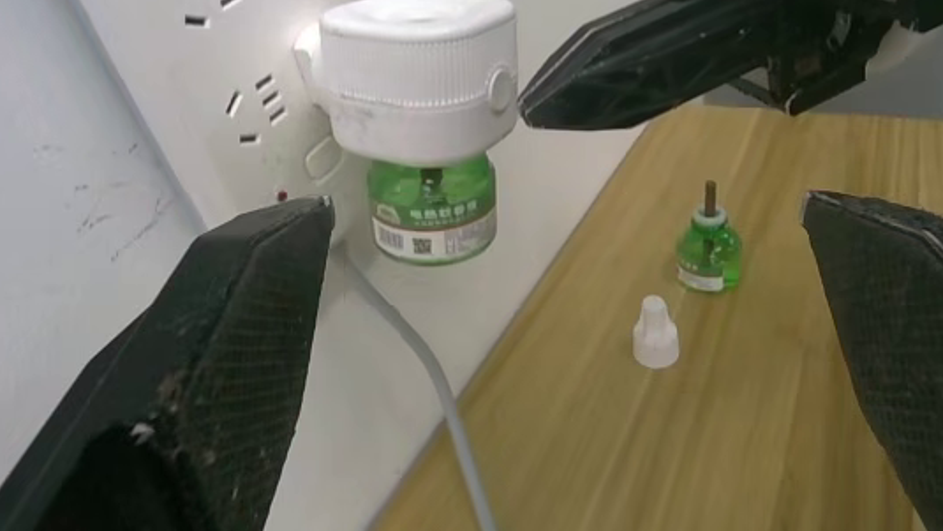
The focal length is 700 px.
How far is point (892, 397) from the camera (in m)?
0.080
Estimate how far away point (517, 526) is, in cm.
34.1
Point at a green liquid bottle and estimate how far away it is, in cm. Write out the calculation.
Location: (427, 212)
Edges: (371, 216), (496, 206)
Size in pixels = √((496 − 371)² + (216 − 206)²) = 125 px
True size ≈ 4.1 cm
Distance from the camera = focal length × true size ÷ size in pixels = 700 × 4.1 ÷ 125 = 23.0 cm
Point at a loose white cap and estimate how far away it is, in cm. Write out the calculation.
Location: (656, 334)
Edges: (633, 332), (677, 332)
Size in pixels = 677 − 633 = 44 px
True size ≈ 2.6 cm
Distance from the camera = focal length × true size ÷ size in pixels = 700 × 2.6 ÷ 44 = 41.4 cm
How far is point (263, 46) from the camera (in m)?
0.219
